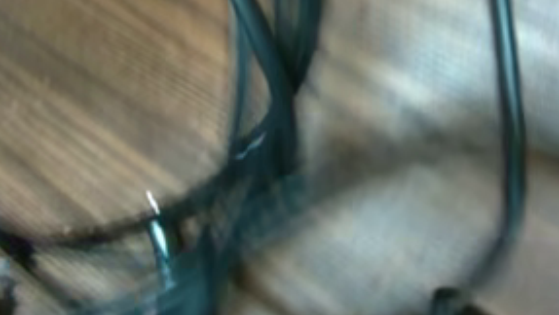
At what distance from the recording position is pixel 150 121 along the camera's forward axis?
0.18 m

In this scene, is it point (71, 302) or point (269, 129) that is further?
point (71, 302)

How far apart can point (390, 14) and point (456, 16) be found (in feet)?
0.05

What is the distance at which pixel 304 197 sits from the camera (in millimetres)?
166

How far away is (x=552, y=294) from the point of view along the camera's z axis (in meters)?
0.15

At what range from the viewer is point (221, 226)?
6.79 inches

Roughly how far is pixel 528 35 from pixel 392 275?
0.07 m

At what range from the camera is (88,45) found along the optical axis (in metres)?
0.18

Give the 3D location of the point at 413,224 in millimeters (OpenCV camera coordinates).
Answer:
(32, 16, 159)

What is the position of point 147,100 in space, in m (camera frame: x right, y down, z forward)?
(-0.038, -0.017, 0.179)

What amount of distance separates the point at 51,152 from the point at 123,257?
39 millimetres

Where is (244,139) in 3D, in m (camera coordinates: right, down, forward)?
(-0.010, -0.005, 0.170)

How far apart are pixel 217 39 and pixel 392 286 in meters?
0.08

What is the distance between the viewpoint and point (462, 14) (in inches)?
6.06

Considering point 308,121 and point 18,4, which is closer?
point 308,121

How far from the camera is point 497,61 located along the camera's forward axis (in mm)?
152

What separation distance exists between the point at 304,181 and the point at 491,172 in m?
0.04

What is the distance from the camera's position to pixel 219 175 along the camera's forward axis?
0.566 ft

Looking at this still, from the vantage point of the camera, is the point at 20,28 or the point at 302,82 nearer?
the point at 302,82

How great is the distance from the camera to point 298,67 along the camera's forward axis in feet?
0.54

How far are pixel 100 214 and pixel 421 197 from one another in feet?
0.30
